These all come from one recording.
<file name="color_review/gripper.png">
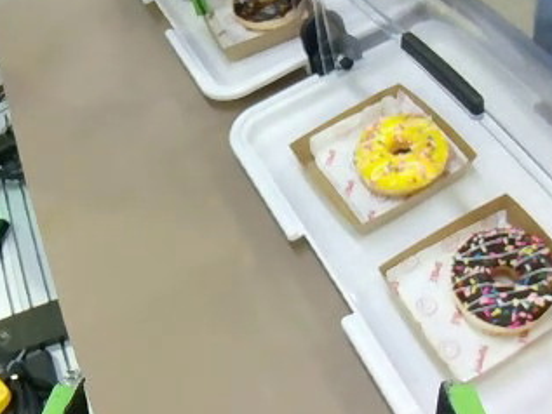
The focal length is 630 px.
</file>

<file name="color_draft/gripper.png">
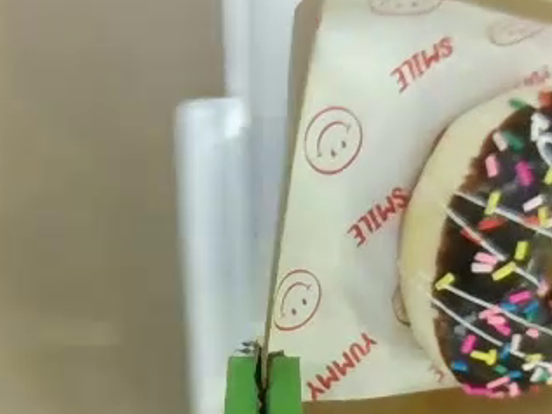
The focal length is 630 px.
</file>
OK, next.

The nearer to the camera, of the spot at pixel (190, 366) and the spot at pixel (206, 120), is the spot at pixel (206, 120).
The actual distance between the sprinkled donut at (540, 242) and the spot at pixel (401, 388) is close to 6.5 cm.
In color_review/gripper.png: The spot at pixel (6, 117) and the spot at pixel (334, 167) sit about 66.4 cm from each other.
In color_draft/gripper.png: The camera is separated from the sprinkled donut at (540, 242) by 17.9 cm.
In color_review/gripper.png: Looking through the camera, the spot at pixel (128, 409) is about 55.3 cm away.
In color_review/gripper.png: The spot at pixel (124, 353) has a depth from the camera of 58.7 cm.
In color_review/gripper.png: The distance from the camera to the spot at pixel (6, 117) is 103.0 cm.
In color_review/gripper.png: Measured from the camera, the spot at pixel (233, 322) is 58.3 cm away.
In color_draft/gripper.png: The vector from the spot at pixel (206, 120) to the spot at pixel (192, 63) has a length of 3.2 cm.
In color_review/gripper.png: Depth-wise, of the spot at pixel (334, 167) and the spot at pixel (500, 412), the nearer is the spot at pixel (500, 412).
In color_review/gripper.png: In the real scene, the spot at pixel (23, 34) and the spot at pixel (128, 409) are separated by 68.7 cm, point to point.
